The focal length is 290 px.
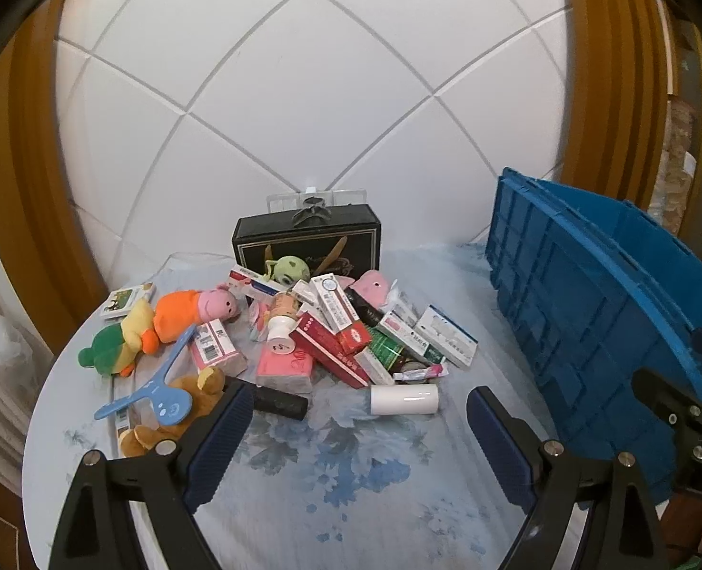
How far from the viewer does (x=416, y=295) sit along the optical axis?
0.657 m

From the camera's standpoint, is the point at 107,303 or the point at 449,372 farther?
the point at 107,303

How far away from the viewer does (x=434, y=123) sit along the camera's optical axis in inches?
27.32

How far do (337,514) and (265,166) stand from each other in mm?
701

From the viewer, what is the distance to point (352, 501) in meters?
0.306

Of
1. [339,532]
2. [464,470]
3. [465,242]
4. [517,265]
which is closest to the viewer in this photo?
[339,532]

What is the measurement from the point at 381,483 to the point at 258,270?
411 millimetres

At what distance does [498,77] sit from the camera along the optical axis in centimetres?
63.9

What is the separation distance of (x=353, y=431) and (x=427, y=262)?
51.0cm

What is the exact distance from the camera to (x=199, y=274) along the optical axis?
72.2 cm

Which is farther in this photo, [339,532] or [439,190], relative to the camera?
[439,190]

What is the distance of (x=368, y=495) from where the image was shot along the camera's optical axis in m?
0.313

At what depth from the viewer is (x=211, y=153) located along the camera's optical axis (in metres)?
0.576

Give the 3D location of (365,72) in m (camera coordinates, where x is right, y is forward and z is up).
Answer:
(0.031, 0.572, 0.516)

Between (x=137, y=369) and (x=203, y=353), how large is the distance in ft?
0.648

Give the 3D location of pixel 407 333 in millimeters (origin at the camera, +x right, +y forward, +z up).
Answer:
(94, 481, -82)

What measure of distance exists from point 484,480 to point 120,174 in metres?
0.943

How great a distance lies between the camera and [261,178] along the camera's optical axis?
0.653 metres

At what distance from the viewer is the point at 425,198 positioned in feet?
2.692

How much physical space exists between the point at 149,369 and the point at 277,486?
35.4 cm

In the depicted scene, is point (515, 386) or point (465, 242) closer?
point (515, 386)

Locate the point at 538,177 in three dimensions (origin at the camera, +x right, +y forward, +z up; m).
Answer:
(0.624, 0.794, 0.376)

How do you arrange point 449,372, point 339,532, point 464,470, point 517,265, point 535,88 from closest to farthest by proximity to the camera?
point 339,532, point 464,470, point 517,265, point 449,372, point 535,88
